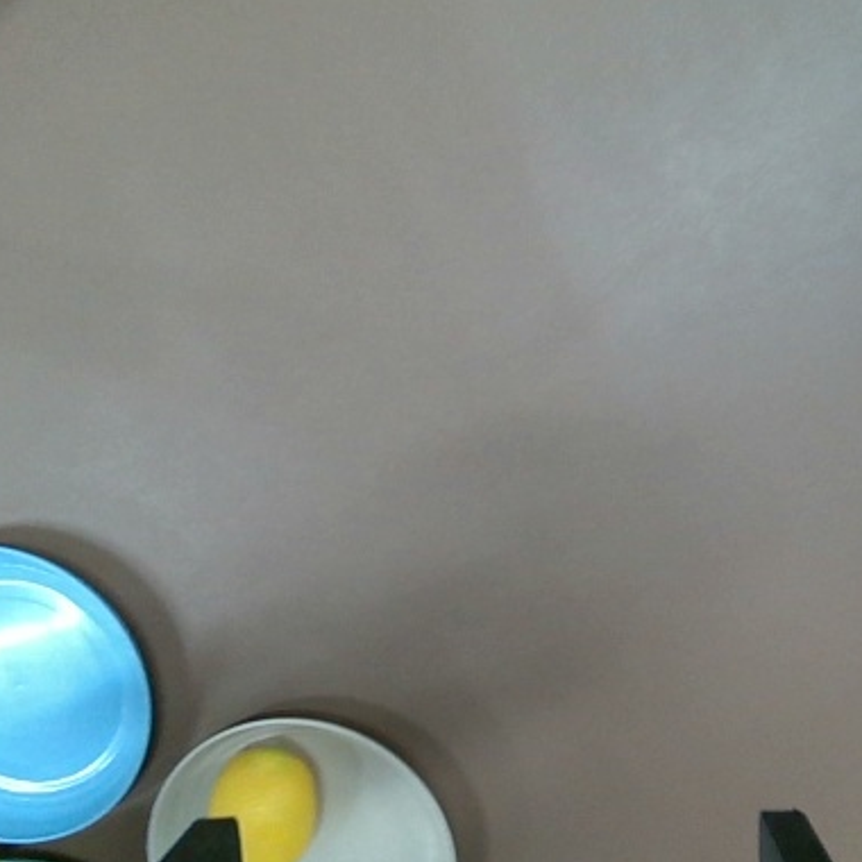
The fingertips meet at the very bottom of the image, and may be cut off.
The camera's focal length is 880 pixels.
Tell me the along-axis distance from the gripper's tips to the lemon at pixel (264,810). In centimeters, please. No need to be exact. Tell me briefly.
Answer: 33cm more.
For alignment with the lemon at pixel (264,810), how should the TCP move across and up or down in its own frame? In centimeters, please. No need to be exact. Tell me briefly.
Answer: You'd move 16cm to the left and 16cm down.
